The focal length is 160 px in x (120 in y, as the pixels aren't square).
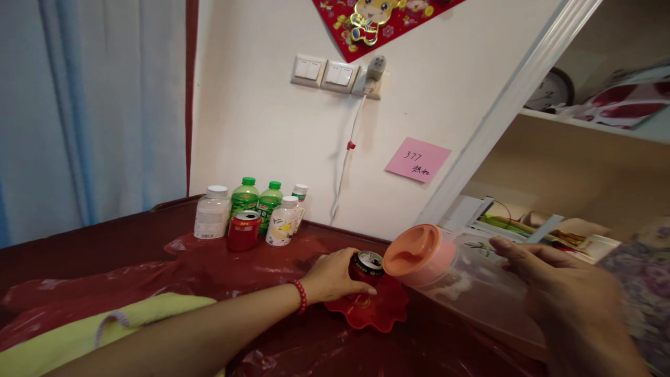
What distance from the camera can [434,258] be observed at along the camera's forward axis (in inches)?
7.98

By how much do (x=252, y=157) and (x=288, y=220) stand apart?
12.84 inches

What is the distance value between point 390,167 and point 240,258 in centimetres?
50.9

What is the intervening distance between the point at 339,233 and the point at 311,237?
0.371 ft

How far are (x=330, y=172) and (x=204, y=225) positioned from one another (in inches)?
14.92

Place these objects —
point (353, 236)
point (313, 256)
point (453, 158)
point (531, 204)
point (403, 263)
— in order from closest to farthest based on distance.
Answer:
point (403, 263), point (313, 256), point (453, 158), point (353, 236), point (531, 204)

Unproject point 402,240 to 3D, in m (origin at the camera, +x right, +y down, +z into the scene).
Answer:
(0.129, 0.122, 0.292)

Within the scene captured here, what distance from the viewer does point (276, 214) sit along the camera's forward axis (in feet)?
1.368

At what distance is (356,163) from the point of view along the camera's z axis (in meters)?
0.520

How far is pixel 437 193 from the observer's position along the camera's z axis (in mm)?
516

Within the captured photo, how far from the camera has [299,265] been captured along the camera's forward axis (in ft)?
1.277

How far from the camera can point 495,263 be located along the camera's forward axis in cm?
23.1

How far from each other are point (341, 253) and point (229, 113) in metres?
0.615

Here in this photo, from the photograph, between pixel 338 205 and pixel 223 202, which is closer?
pixel 223 202

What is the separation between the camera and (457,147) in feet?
1.550

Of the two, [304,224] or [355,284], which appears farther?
[304,224]

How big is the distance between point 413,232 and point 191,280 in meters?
0.412

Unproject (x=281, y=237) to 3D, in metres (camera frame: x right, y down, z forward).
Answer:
(-0.124, 0.167, 0.423)

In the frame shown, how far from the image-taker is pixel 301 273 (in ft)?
1.199

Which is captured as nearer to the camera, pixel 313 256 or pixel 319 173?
pixel 313 256

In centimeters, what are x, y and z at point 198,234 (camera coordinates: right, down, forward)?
(-32.2, 14.9, 40.6)

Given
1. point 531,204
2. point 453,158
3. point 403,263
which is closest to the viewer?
point 403,263

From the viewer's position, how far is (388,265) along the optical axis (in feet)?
0.877
